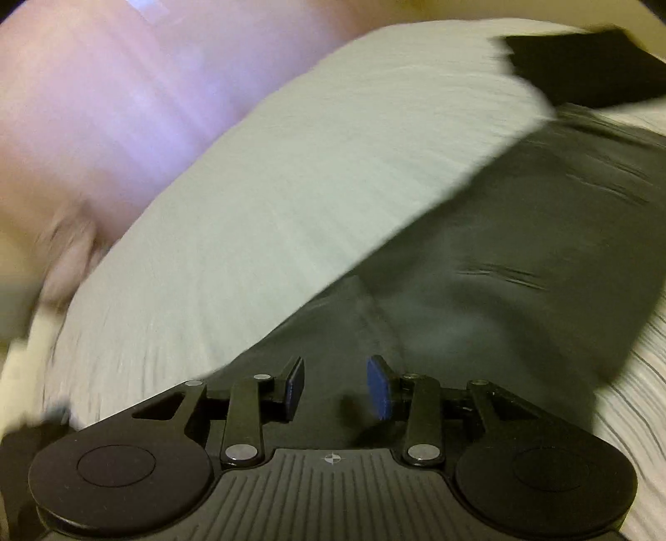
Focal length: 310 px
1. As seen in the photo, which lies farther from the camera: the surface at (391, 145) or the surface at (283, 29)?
The more distant is the surface at (283, 29).
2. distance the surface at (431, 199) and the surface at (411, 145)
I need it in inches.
Roughly 4.2 inches in a straight line.
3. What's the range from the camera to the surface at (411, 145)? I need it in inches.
Its depth is about 13.0 inches.
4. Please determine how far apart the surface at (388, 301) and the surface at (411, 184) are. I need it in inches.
Roughly 5.4 inches in a straight line.
